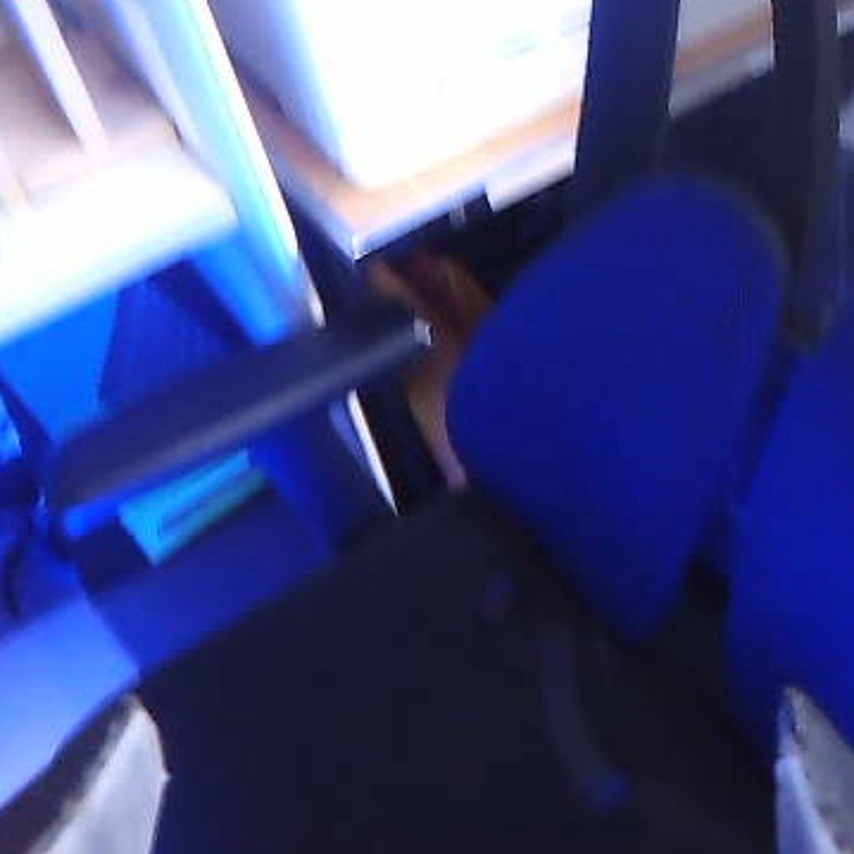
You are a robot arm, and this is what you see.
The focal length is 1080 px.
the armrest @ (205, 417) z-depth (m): 0.702
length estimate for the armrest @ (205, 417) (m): 0.256
